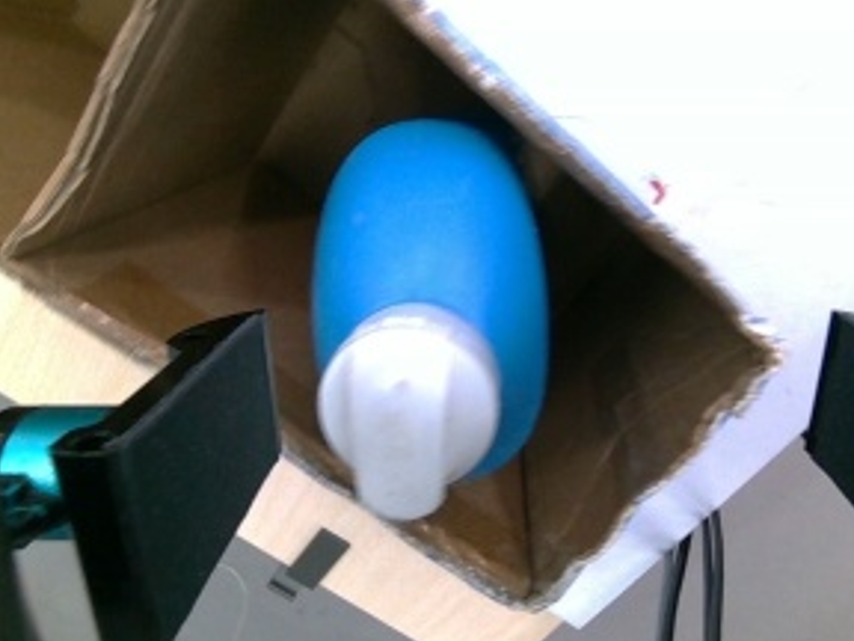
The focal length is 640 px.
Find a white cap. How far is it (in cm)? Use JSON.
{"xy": [404, 416], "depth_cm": 10.9}
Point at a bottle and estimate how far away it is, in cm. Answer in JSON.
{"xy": [431, 253], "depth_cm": 13.1}
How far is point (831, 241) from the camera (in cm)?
29.9
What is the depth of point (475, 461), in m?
0.120
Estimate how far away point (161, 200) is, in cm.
20.0
